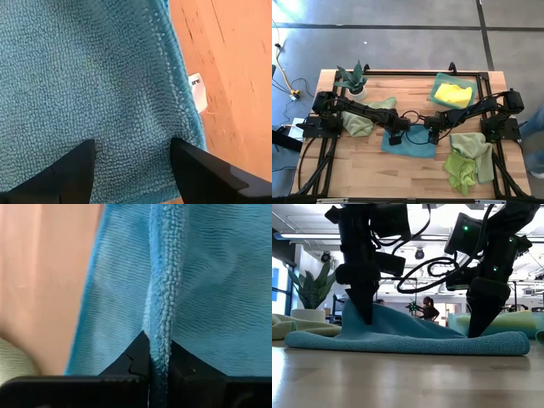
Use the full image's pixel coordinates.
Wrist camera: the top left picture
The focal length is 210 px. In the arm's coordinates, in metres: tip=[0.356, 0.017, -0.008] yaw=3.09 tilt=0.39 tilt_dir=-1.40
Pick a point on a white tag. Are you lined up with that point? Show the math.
White tag: pixel (198, 90)
Spot straight below the gripper: (135, 147)
Gap right in the image ≈ 0.032 m
Gap up in the image ≈ 0.029 m
Image right, in the arm's axes = (cos(yaw), sin(yaw)) = (cos(3.09), sin(3.09)) = (-0.999, 0.052)
Image up, in the arm's axes = (-sin(yaw), cos(yaw)) = (-0.052, -0.999)
Move = gap right · image right + gap up · image up = 0.032 · (-0.999, 0.052) + 0.029 · (-0.052, -0.999) = (-0.033, -0.027) m
Goal = tip + move = (0.356, 0.017) + (-0.033, -0.027) = (0.323, -0.010) m
Distance to move = √((-0.033)² + (-0.027)²) = 0.043 m
Lined up (within 0.02 m)? 0.043 ≥ 0.02, so no
